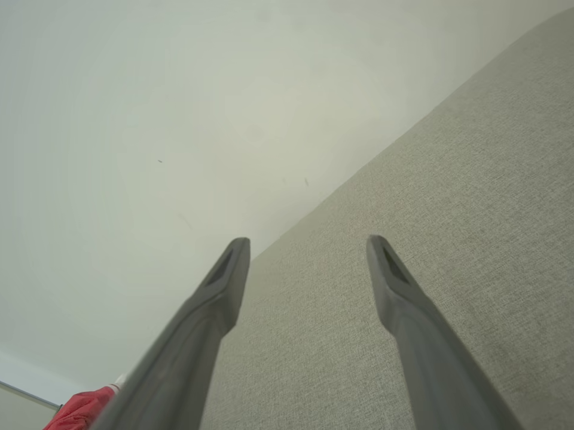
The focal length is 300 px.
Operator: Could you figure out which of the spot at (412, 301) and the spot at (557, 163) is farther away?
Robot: The spot at (557, 163)
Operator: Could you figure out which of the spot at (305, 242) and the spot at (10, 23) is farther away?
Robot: The spot at (10, 23)
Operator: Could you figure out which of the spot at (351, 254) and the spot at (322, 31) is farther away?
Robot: The spot at (322, 31)
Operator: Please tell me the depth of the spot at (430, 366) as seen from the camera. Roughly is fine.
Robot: 60 millimetres
